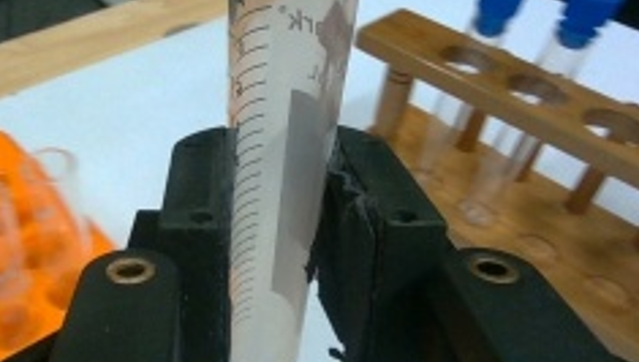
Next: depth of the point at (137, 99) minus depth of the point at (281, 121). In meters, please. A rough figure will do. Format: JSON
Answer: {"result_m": 0.27}
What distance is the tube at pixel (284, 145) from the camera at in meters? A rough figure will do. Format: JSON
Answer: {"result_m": 0.08}
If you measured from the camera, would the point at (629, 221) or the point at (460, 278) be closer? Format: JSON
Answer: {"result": "point at (460, 278)"}
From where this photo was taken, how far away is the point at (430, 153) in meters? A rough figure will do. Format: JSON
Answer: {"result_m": 0.30}
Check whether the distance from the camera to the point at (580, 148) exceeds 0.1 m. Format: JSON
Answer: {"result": true}
